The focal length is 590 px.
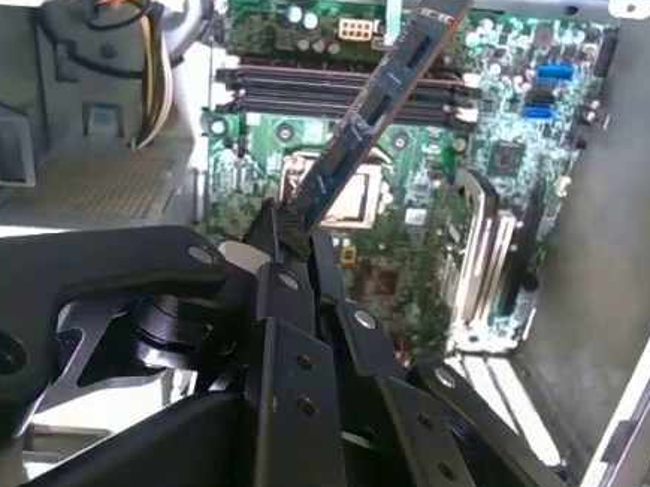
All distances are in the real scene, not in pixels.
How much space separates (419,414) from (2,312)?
0.203ft

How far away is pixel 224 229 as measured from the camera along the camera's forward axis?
1.352 ft

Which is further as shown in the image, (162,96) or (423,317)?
(423,317)

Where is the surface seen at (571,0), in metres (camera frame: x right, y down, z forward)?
(0.147, -0.146, 0.373)

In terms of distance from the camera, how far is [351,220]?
0.41 m

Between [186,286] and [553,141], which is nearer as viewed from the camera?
[186,286]

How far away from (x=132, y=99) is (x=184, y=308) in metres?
0.31

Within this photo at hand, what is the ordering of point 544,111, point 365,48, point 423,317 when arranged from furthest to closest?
1. point 423,317
2. point 544,111
3. point 365,48

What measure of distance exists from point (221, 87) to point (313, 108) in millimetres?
58

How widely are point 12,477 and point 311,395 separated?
0.133 feet

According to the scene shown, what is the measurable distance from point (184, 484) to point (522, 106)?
0.37 m

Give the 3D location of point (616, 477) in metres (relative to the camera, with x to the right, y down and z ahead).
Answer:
(0.153, 0.124, 0.320)

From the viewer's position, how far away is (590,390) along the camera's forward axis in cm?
37.8

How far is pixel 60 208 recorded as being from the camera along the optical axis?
0.27 m

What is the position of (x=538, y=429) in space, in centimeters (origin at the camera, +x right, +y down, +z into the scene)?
(14.3, 12.6, 40.6)

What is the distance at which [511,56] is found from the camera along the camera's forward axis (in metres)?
0.38

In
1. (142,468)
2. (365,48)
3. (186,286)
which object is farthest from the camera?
(365,48)

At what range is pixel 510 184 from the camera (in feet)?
1.35

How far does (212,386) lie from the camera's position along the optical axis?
10.4 centimetres

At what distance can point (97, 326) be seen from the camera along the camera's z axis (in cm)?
9.4

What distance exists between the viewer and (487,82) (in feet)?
1.25

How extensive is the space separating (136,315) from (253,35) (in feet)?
0.95

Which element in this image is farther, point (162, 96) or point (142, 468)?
point (162, 96)
